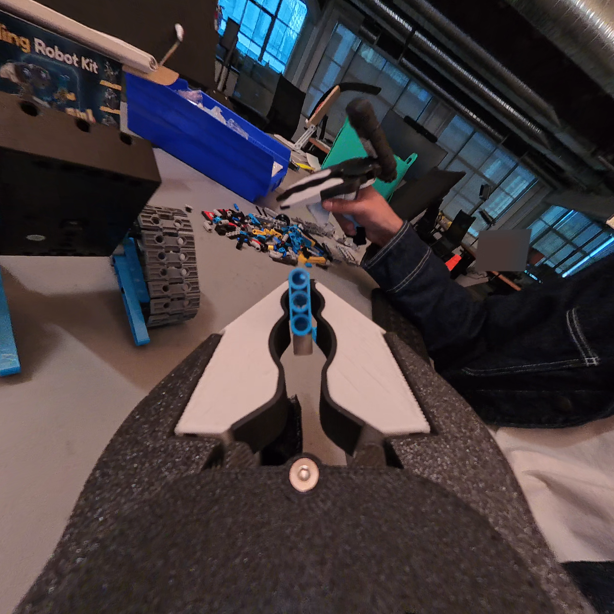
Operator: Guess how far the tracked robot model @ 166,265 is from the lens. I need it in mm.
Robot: 195
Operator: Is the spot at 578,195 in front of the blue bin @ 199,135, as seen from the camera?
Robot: No.
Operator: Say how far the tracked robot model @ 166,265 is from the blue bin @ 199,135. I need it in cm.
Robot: 41.4
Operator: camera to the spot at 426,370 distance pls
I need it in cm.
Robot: 8.0
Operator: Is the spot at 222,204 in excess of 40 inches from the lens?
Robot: No.
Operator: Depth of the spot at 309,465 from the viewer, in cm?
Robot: 5.4
